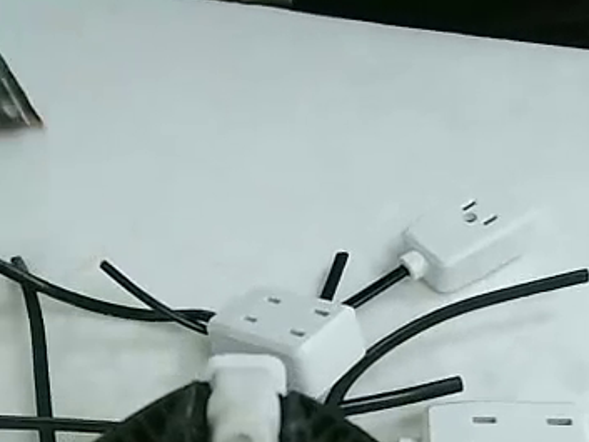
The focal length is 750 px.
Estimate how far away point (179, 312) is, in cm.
29.2
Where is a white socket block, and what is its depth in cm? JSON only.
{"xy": [316, 334], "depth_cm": 24.6}
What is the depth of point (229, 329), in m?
0.262
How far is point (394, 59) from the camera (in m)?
0.434
